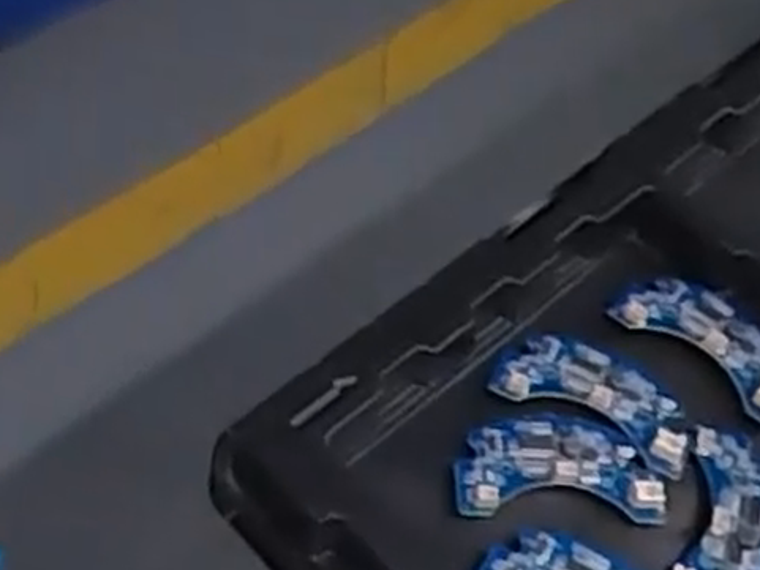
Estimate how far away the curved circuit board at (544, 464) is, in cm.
36.8
